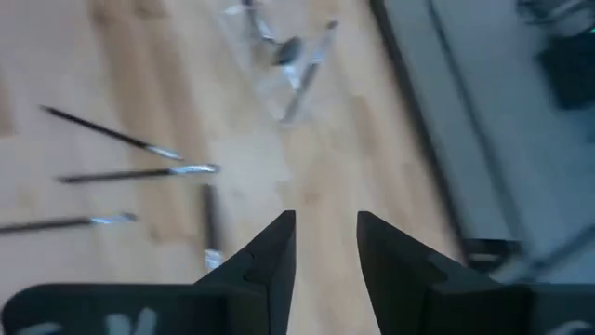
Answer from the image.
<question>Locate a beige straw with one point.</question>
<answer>not in the image</answer>
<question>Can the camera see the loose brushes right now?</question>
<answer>yes</answer>
